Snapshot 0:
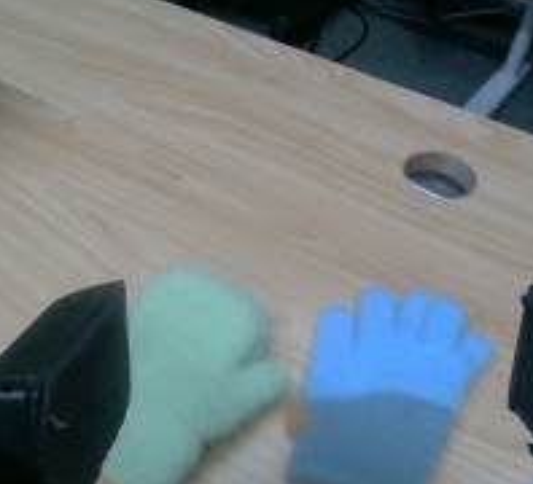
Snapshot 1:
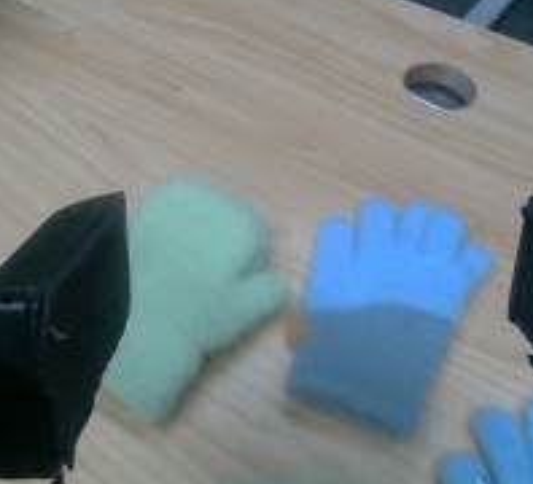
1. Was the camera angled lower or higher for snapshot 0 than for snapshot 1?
higher
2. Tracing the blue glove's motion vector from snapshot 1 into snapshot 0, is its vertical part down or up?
down
